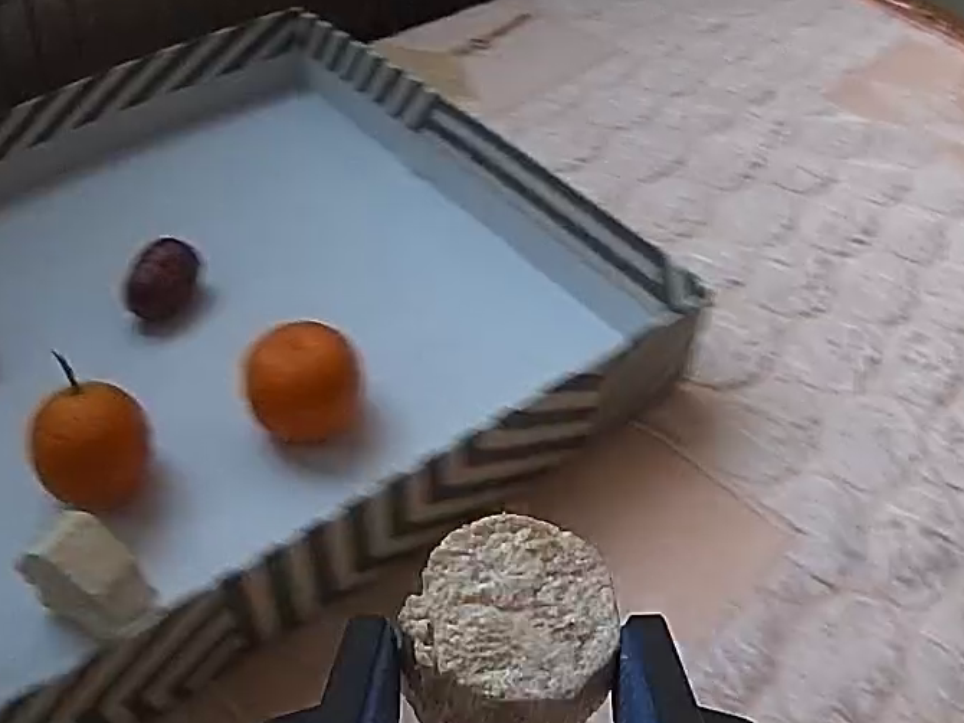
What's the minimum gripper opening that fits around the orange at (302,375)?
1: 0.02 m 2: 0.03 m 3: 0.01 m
2
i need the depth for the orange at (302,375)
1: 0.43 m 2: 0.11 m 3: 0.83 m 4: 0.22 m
4
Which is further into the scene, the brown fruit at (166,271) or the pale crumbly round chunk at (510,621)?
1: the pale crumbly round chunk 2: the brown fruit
2
